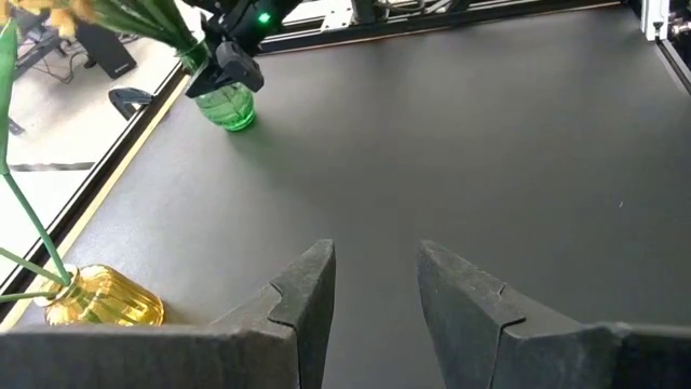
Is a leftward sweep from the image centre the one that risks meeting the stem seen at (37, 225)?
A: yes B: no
A
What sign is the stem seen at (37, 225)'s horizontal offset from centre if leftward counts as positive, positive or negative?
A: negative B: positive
B
